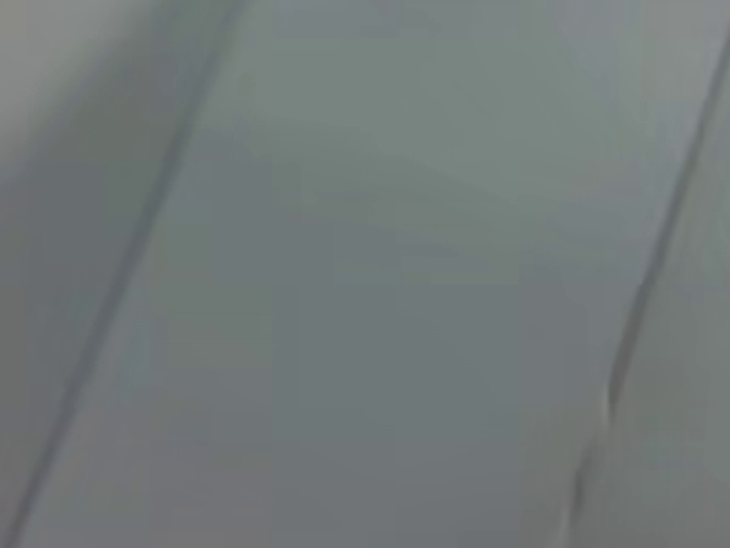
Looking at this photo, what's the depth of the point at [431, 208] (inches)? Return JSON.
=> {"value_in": 38.5}
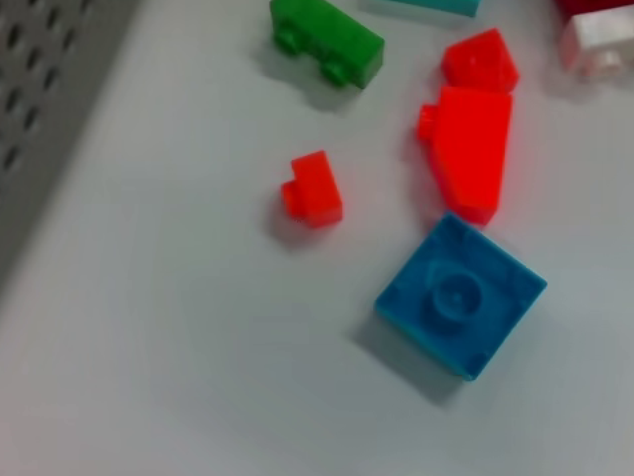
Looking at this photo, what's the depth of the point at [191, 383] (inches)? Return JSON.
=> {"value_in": 8.4}
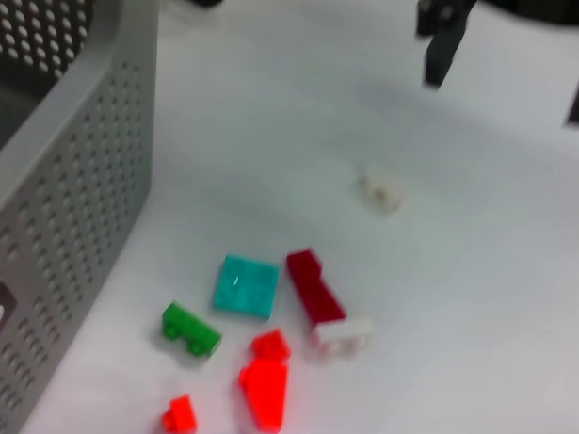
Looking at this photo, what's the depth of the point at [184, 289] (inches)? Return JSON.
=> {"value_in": 12.5}
